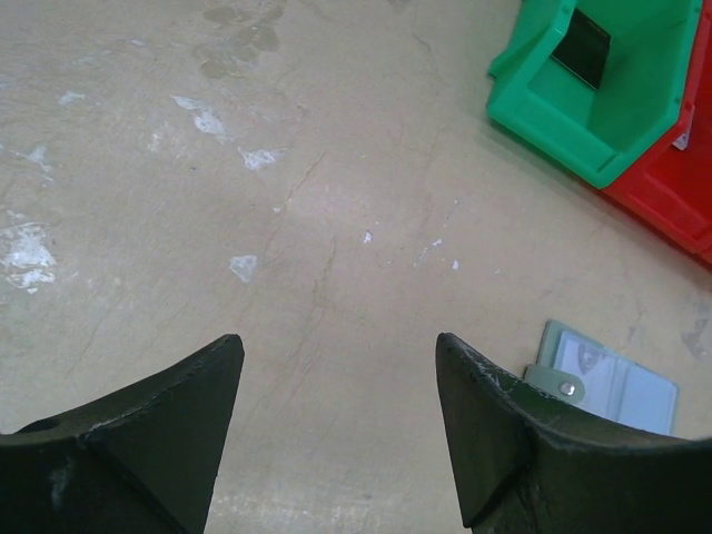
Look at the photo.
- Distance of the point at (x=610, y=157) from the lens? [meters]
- 0.329 meters
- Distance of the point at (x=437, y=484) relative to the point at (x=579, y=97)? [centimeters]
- 34.7 centimeters
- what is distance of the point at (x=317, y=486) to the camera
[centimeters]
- 26.6 centimeters
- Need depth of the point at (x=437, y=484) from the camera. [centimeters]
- 29.5 centimeters
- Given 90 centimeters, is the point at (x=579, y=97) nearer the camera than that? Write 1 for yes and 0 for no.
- 1
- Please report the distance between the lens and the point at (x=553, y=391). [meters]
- 0.302 meters
